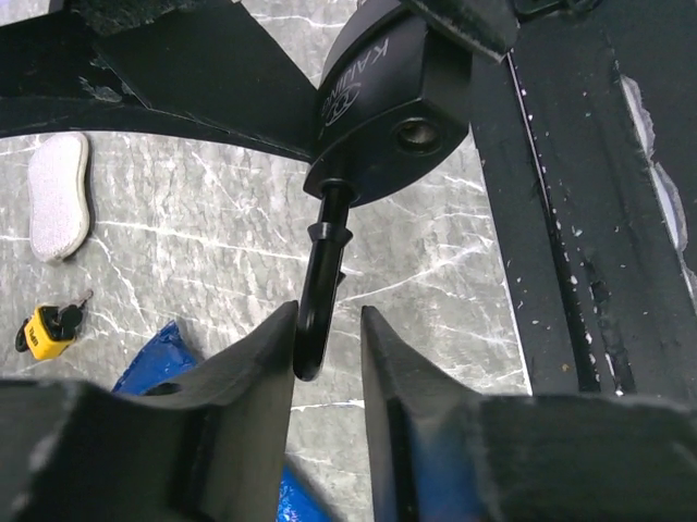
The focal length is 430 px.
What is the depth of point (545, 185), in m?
0.298
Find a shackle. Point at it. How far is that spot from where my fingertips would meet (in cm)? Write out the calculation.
Where the fingertips would meet: pixel (330, 314), depth: about 14.9 cm
Shackle: pixel (316, 294), depth: about 11.3 cm
Forward = object depth - fingertip depth = 11.3 - 14.9 = -3.6 cm
Right of the fingertips: about -0.2 cm
Down from the fingertips: about -1.0 cm
Total distance = sqrt(forward^2 + right^2 + down^2) = sqrt((-3.6)^2 + (-0.2)^2 + (-1.0)^2) = 3.7 cm
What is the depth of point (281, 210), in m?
0.377
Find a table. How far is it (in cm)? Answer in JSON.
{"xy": [196, 261], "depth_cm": 40.4}
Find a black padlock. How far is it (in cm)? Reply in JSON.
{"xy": [381, 98], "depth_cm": 9.8}
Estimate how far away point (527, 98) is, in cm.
31.0
